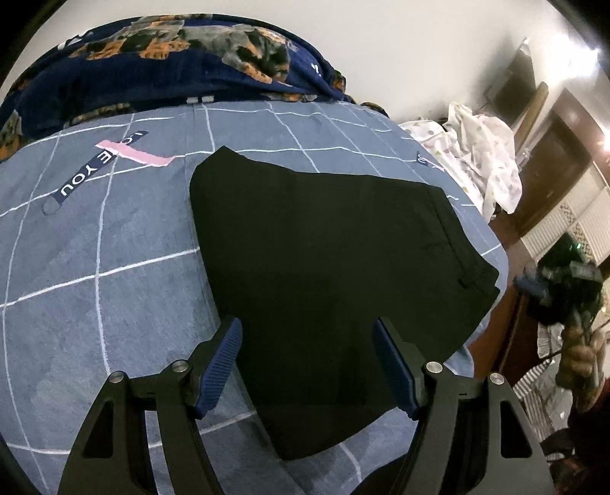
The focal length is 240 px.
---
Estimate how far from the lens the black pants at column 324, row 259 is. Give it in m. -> approximately 0.183 m
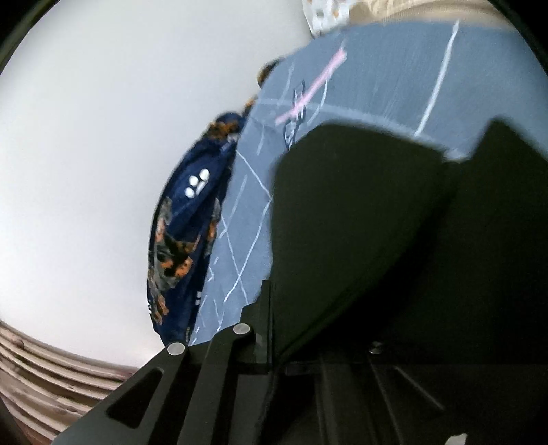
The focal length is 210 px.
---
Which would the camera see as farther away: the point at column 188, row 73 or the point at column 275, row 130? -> the point at column 188, row 73
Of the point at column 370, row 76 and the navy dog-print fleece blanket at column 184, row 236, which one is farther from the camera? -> the navy dog-print fleece blanket at column 184, row 236
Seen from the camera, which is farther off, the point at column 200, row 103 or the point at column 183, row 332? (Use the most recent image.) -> the point at column 183, row 332
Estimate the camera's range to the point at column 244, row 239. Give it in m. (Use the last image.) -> approximately 0.290 m
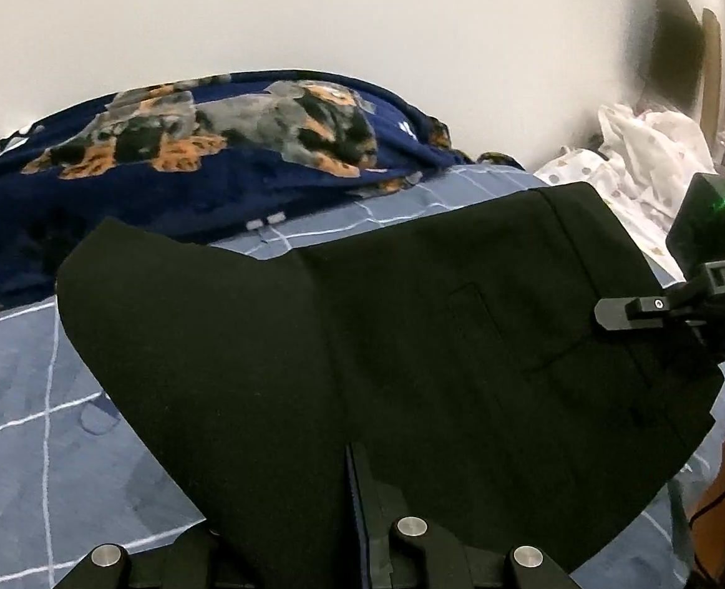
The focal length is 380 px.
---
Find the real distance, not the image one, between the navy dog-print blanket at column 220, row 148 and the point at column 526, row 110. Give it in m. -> approximately 0.784 m
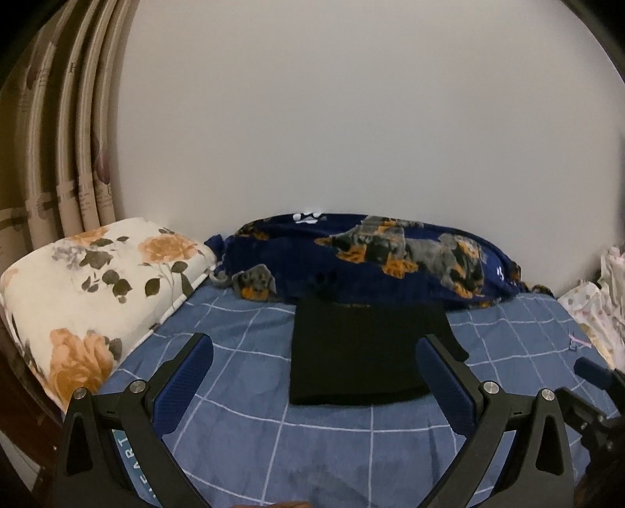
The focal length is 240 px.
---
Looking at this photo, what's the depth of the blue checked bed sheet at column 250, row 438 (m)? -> approximately 0.249 m
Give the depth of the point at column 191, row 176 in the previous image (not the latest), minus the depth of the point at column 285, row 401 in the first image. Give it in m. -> 0.223 m
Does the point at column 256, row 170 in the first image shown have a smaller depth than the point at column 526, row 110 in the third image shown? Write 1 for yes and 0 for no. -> 1
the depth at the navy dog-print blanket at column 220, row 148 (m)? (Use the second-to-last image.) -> approximately 0.358 m
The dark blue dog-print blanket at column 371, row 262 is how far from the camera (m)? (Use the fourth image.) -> approximately 0.502 m
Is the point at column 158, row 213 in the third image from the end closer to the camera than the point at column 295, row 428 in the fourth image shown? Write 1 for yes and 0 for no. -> 0
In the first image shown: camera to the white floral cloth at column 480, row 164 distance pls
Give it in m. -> approximately 0.722 m
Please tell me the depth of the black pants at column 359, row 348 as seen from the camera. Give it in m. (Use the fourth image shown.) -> approximately 0.374 m
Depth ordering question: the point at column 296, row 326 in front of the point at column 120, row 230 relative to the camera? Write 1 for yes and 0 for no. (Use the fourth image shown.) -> 1
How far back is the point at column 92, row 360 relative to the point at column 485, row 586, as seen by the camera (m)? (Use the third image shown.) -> approximately 0.035 m
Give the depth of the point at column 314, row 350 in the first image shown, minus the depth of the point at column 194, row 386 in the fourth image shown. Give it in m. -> 0.055 m
